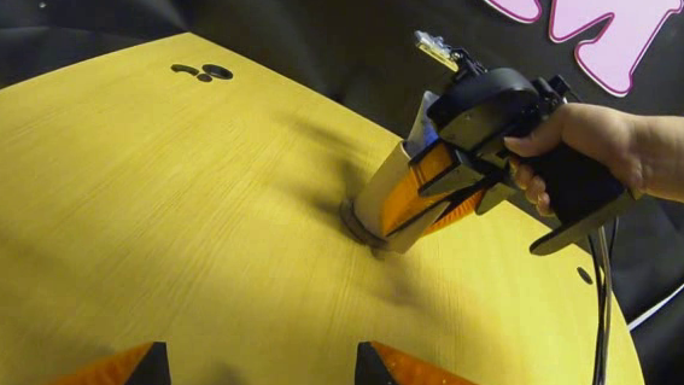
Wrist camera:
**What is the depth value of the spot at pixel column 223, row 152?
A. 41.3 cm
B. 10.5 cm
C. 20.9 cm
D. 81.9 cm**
A

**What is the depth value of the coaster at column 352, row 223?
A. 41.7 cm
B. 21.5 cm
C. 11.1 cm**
A

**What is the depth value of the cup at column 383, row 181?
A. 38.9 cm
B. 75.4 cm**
A

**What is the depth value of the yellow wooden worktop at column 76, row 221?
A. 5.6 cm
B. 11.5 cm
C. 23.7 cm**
C

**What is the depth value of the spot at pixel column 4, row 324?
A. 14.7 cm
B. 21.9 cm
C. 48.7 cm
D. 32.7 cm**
A

